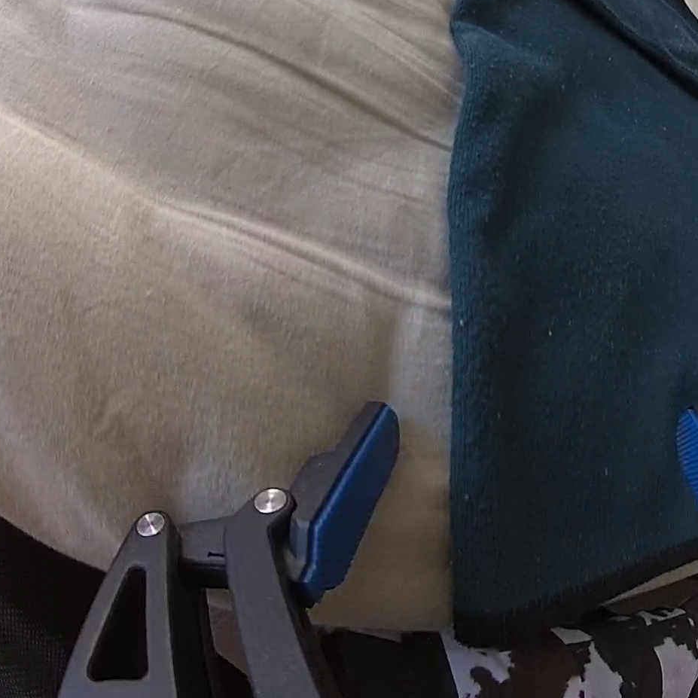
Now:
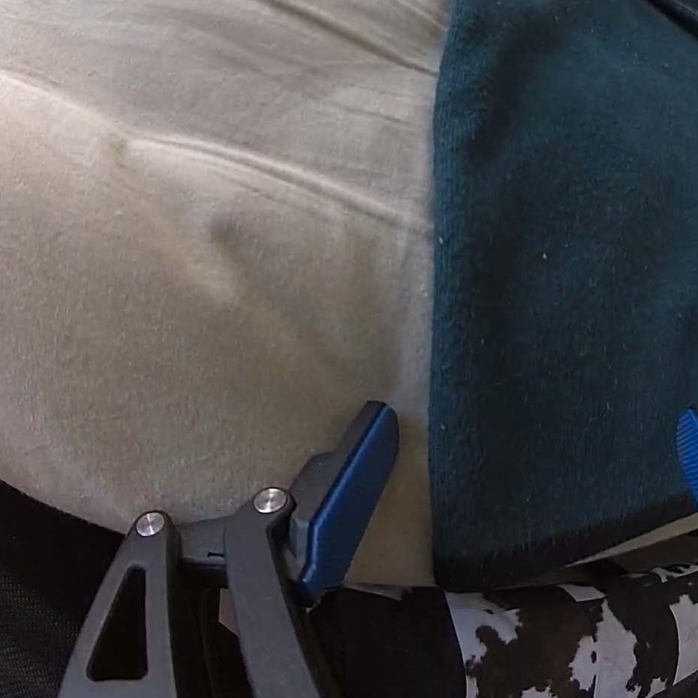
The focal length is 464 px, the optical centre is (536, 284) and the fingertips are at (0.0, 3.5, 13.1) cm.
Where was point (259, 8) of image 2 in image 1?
[279, 74]
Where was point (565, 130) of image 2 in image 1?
[569, 207]
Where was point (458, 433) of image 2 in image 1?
[479, 502]
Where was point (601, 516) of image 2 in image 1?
[601, 571]
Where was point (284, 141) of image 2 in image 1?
[305, 218]
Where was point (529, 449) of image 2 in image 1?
[537, 513]
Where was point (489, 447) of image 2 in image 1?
[502, 512]
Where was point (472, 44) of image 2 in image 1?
[485, 122]
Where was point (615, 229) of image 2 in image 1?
[615, 304]
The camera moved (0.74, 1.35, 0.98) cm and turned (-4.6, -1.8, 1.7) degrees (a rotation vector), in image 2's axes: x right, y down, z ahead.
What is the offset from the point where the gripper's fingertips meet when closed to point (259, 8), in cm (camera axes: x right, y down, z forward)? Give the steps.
Same point in image 1: (279, 74)
Lens distortion: too large to triangulate
Depth by eye ≈ 11.1 cm
Right of the camera ≈ -9.1 cm
Down from the camera ≈ -9.0 cm
Offset = (right, down, depth) − fingertips = (-9.1, -9.0, 11.1) − (0.0, 3.5, 13.1) = (-9.1, -12.5, -2.0) cm
Is that point where the fingertips would close? no
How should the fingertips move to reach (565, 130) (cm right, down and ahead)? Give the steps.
Same point in image 1: (569, 207)
Lens distortion: too large to triangulate
Depth by eye ≈ 17.7 cm
Right of the camera ≈ 1.1 cm
Down from the camera ≈ -6.1 cm
Offset = (right, down, depth) − fingertips = (1.1, -6.1, 17.7) − (0.0, 3.5, 13.1) = (1.1, -9.6, 4.6) cm
Is that point where the fingertips would close? no
